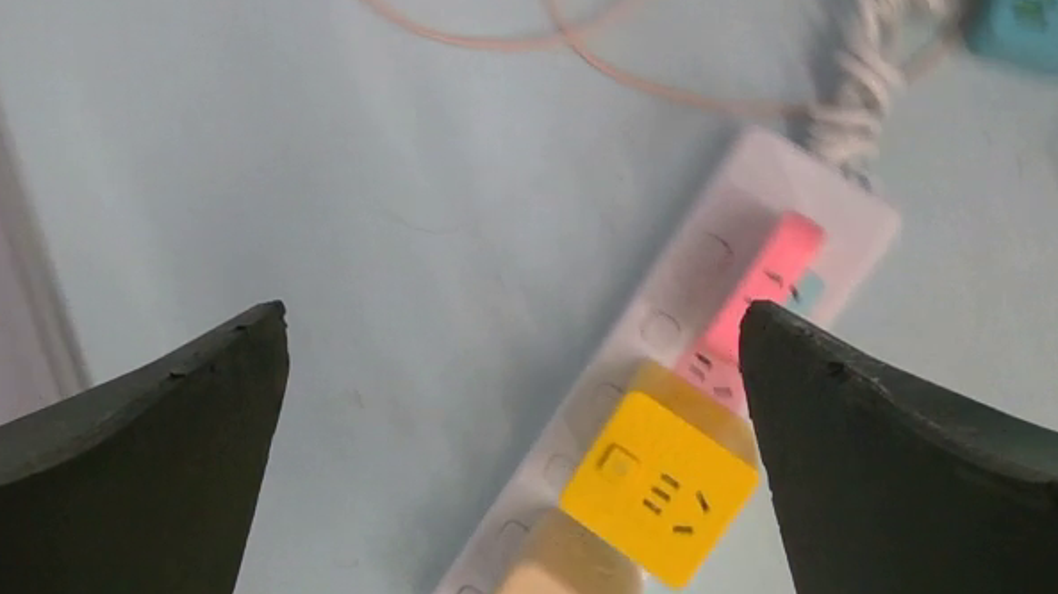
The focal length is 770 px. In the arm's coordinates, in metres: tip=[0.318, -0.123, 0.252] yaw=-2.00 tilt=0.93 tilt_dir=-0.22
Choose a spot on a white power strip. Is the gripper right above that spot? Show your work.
White power strip: at (769, 179)
Spot straight below the gripper: (647, 275)
Error right in the picture ≈ 0.055 m
Error up in the picture ≈ 0.043 m
Picture right, in the arm's axes = (cos(yaw), sin(yaw)) = (cos(-2.00), sin(-2.00)) = (-0.416, -0.909)
Picture up, in the arm's axes = (-sin(yaw), cos(yaw)) = (0.909, -0.416)
Move = error right × picture right + error up × picture up = 0.055 × (-0.416, -0.909) + 0.043 × (0.909, -0.416) = (0.016, -0.068) m
Goal = tip + move = (0.318, -0.123) + (0.016, -0.068) = (0.334, -0.191) m
Distance to move = √(0.016² + (-0.068)²) = 0.070 m
Lined up (within 0.02 m)? 0.070 ≥ 0.02, so no
